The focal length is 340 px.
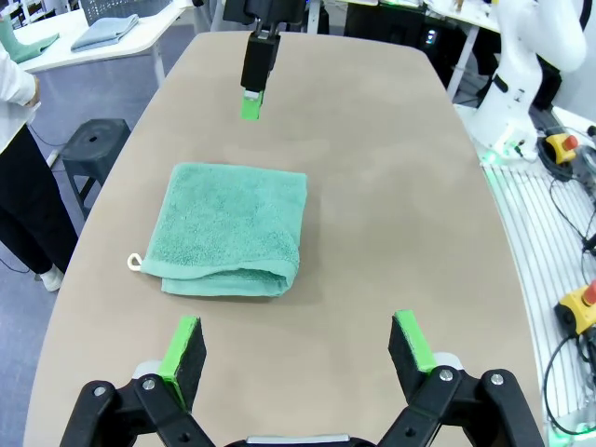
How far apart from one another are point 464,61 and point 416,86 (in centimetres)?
144.2

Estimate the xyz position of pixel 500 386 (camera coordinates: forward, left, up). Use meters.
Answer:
(0.079, -0.060, -0.046)

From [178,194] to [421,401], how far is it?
41.4cm

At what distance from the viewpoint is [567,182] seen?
735 mm

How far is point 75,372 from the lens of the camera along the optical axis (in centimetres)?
29.1

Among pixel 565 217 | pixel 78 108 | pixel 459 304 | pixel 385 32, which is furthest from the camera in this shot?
pixel 78 108

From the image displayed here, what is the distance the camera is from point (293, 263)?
37.4 centimetres

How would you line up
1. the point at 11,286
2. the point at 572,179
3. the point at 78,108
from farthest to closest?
the point at 78,108 > the point at 11,286 > the point at 572,179

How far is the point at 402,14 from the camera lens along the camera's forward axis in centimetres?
146.7

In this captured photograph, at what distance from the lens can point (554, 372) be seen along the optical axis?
439 millimetres

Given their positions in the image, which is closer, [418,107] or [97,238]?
[97,238]

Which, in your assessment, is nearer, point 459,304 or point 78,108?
point 459,304

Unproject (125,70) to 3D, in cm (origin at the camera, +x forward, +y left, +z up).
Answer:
(229.4, 139.4, 129.4)

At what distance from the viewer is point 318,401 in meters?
0.30

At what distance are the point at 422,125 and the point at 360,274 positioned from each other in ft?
1.11

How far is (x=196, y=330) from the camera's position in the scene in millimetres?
124

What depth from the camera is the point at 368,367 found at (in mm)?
323

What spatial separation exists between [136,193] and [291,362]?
31.2cm

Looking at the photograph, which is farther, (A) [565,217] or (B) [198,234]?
(A) [565,217]

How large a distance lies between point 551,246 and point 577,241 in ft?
0.37

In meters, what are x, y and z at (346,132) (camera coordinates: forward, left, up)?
(0.535, -0.082, 0.158)

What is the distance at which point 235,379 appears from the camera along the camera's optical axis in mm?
309

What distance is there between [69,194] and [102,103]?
863mm
